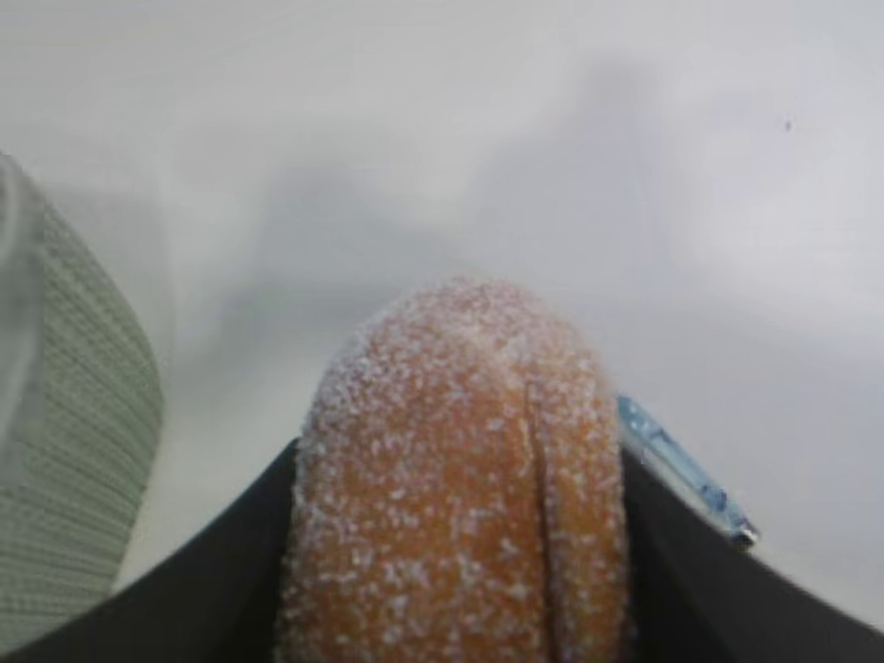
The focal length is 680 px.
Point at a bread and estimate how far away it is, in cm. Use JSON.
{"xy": [459, 535], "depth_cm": 8.0}
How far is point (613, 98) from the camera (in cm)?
24.4
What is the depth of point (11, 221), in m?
0.139
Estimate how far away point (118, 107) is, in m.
0.273
